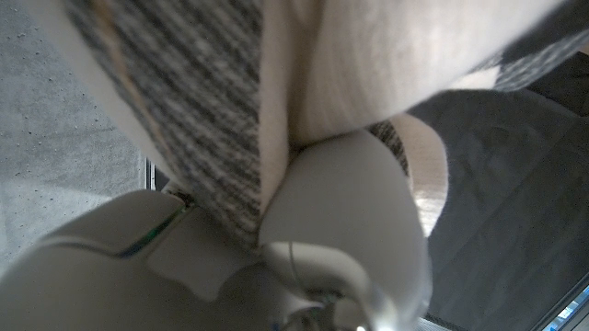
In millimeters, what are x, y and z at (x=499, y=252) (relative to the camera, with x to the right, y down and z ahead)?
(686, 249, 671)

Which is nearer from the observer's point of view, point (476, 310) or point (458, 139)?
point (458, 139)

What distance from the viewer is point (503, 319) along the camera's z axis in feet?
2.416

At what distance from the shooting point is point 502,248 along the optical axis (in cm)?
66.5

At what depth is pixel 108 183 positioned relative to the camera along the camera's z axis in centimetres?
63.1

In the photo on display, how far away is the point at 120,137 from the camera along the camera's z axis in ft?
2.067

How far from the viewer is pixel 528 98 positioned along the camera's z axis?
52.5 cm

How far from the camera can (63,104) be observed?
18.06 inches

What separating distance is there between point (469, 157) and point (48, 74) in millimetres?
1053

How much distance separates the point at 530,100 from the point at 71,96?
44.20 inches

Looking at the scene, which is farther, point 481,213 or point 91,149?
point 481,213

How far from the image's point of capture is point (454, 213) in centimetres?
66.6

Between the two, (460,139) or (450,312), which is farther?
(450,312)

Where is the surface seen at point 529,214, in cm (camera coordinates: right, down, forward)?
(72.3, 12.4, 61.8)

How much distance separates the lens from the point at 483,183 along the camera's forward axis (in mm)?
618

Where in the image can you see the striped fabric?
(184, 101)

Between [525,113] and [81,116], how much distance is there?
1.137 metres

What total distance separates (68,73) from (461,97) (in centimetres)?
95.9
